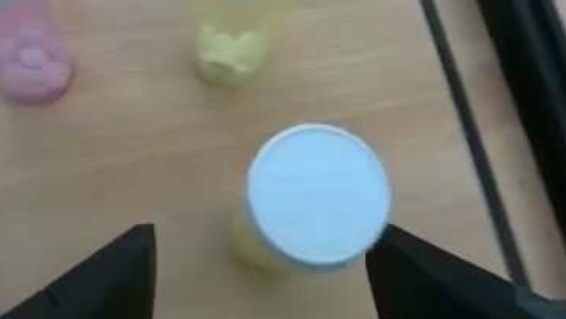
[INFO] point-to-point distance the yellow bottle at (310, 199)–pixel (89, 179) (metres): 0.083
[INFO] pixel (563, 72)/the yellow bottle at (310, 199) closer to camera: yellow bottle at (310, 199)
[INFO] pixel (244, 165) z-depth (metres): 0.156
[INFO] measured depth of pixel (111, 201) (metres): 0.145
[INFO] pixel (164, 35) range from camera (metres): 0.161
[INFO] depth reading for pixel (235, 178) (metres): 0.155
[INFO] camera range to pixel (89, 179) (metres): 0.145
